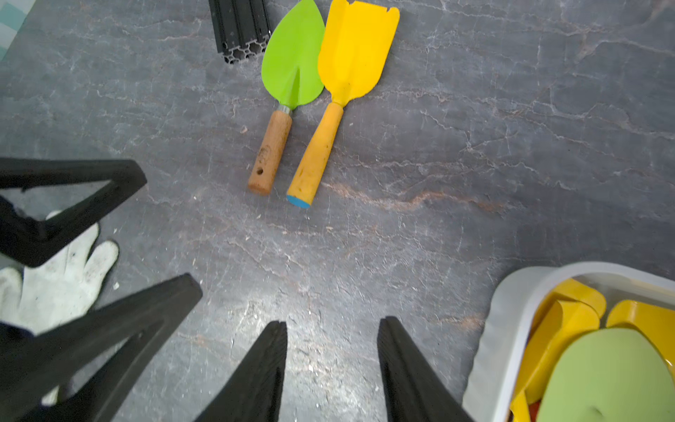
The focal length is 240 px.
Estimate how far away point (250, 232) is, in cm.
25.4
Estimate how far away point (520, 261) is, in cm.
21.4
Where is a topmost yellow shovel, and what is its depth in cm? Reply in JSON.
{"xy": [362, 25], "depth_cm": 24.2}
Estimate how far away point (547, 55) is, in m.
0.228
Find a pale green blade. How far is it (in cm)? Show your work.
Position in the image: (291, 80)
Edge pixels: (264, 54), (318, 55)
Apparent span = √((318 - 264)² + (55 - 54)²) = 54 px
Real span ≈ 5.8 cm
Depth = focal length · real span / apparent span = 240 · 5.8 / 54 = 25.8 cm
